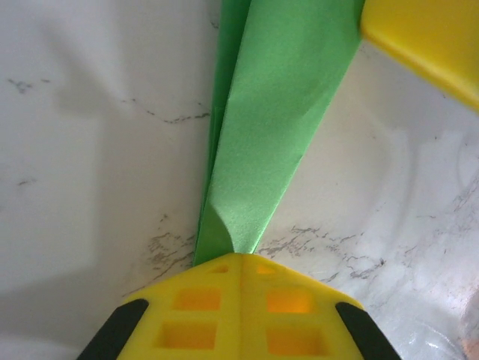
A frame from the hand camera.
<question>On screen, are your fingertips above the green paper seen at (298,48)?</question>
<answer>no</answer>
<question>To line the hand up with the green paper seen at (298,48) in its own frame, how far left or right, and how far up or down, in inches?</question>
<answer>right by 0.6 inches / up by 2.5 inches</answer>
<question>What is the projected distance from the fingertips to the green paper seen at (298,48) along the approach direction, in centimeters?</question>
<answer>about 2.2 centimeters</answer>
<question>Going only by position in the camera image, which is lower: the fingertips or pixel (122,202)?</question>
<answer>the fingertips</answer>
